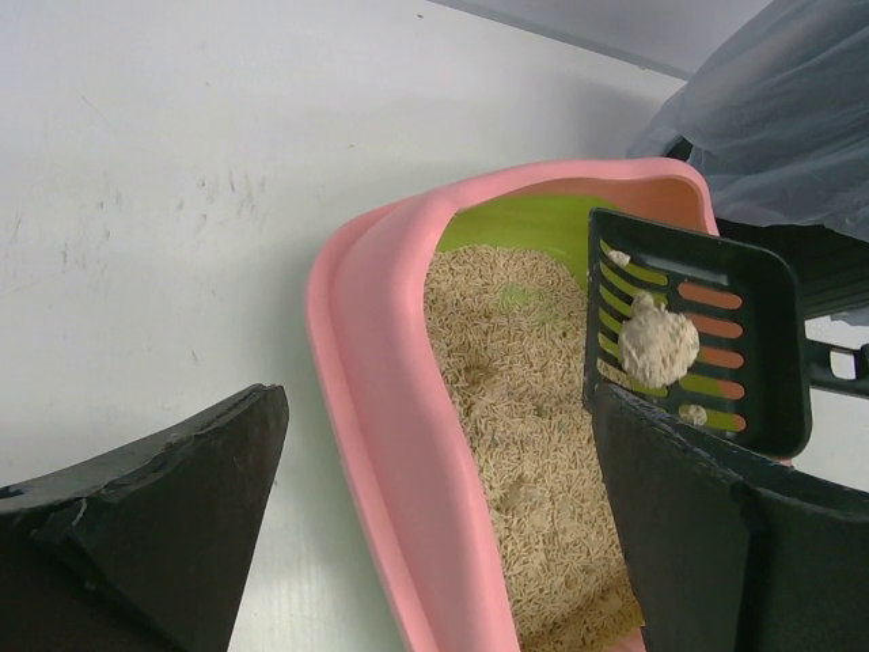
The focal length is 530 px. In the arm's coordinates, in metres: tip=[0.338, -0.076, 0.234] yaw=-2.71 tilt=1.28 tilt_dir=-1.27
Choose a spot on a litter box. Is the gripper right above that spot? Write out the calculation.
Litter box: pixel (405, 454)
Going straight down, the gripper lands at: (300, 472)
Error right in the picture: about 0.028 m
Error up in the picture: about -0.002 m
Picture right, in the arm's axes = (cos(yaw), sin(yaw)) = (cos(-2.71), sin(-2.71)) = (-0.908, -0.418)
Picture up, in the arm's axes = (-sin(yaw), cos(yaw)) = (0.418, -0.908)
Move = error right * picture right + error up * picture up = 0.028 * (-0.908, -0.418) + (-0.002) * (0.418, -0.908) = (-0.026, -0.010) m
Target = tip + move = (0.338, -0.076) + (-0.026, -0.010) = (0.312, -0.086) m
Distance to move = sqrt((-0.026)^2 + (-0.010)^2) = 0.028 m
Lined up (within 0.02 m)? 0.028 >= 0.02, so no
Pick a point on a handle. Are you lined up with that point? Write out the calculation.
Handle: pixel (822, 376)
Going straight down, the gripper lands at: (300, 472)
Error right in the picture: about 0.207 m
Error up in the picture: about 0.036 m
Picture right, in the arm's axes = (cos(yaw), sin(yaw)) = (cos(-2.71), sin(-2.71)) = (-0.908, -0.418)
Picture up, in the arm's axes = (-sin(yaw), cos(yaw)) = (0.418, -0.908)
Move = error right * picture right + error up * picture up = 0.207 * (-0.908, -0.418) + 0.036 * (0.418, -0.908) = (-0.173, -0.119) m
Target = tip + move = (0.338, -0.076) + (-0.173, -0.119) = (0.165, -0.195) m
Distance to move = sqrt((-0.173)^2 + (-0.119)^2) = 0.210 m
Lined up (within 0.02 m)? 0.210 >= 0.02, so no
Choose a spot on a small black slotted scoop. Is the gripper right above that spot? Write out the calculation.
Small black slotted scoop: pixel (755, 367)
Going straight down, the gripper lands at: (300, 472)
Error right in the picture: about 0.178 m
Error up in the picture: about 0.040 m
Picture right, in the arm's axes = (cos(yaw), sin(yaw)) = (cos(-2.71), sin(-2.71)) = (-0.908, -0.418)
Picture up, in the arm's axes = (-sin(yaw), cos(yaw)) = (0.418, -0.908)
Move = error right * picture right + error up * picture up = 0.178 * (-0.908, -0.418) + 0.040 * (0.418, -0.908) = (-0.145, -0.111) m
Target = tip + move = (0.338, -0.076) + (-0.145, -0.111) = (0.193, -0.187) m
Distance to move = sqrt((-0.145)^2 + (-0.111)^2) = 0.183 m
Lined up (within 0.02 m)? 0.183 >= 0.02, so no
